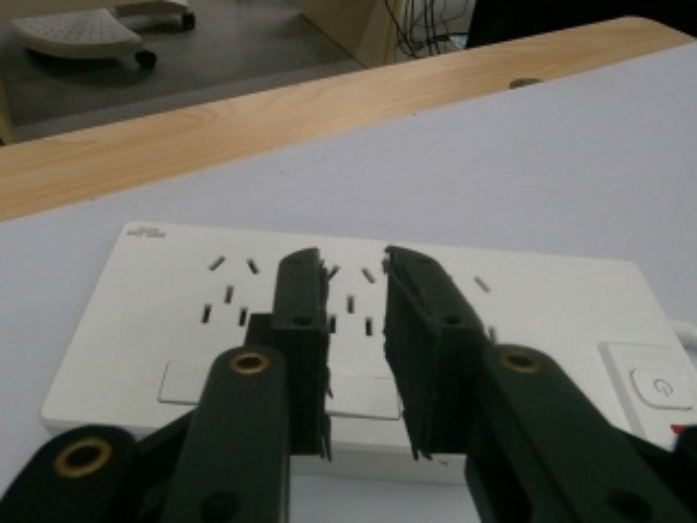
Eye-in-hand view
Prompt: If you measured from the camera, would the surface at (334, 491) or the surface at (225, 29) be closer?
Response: Closer: the surface at (334, 491)

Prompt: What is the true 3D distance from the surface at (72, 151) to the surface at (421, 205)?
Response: About 21.5 cm.

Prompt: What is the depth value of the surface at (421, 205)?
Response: 25.2 cm from the camera.

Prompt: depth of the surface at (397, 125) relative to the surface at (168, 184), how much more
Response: Approximately 6.1 cm.

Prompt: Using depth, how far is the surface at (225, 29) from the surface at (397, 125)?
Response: ~175.3 cm

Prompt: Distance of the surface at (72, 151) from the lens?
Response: 27.9 cm or so.

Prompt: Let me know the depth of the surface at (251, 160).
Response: Maybe 26.1 cm.

